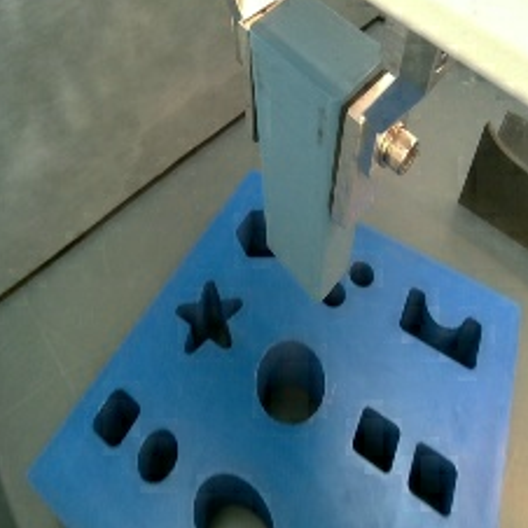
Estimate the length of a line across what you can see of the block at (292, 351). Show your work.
True size ≈ 26.1 cm
Endpoints: (117, 351), (515, 351)
Size in the image = 515 − 117 = 398 px
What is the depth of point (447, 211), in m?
0.378
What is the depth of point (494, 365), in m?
0.234
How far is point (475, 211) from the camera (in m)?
0.376
